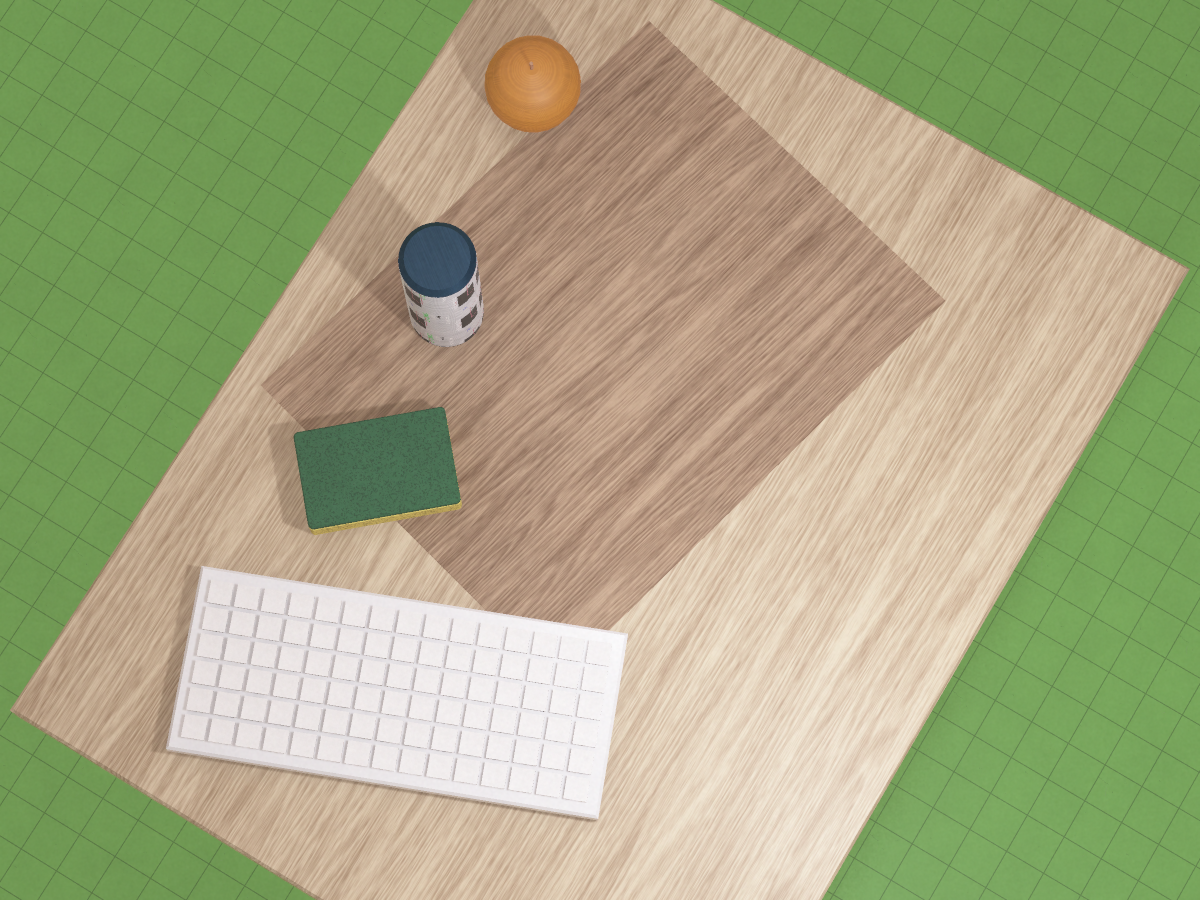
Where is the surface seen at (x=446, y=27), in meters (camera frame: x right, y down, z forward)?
(-0.153, -0.422, 3.109)

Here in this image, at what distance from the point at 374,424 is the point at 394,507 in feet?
0.201

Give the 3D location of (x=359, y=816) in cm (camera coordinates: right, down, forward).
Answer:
(-16.5, 25.2, 214.2)

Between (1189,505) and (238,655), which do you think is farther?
(1189,505)

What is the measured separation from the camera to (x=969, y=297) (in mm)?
2227

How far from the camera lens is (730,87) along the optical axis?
2.265 m

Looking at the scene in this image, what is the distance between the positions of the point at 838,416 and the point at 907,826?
0.817m

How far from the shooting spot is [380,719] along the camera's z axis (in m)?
2.141

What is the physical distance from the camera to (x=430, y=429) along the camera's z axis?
7.150 ft

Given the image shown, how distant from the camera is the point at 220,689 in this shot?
2.149 meters

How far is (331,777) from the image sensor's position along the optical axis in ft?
7.041

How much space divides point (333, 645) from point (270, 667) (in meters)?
0.046

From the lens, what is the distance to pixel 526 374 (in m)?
2.215

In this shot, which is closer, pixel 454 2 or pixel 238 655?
pixel 238 655

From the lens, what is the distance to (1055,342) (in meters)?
2.220

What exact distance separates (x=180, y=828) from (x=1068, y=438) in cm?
108.5
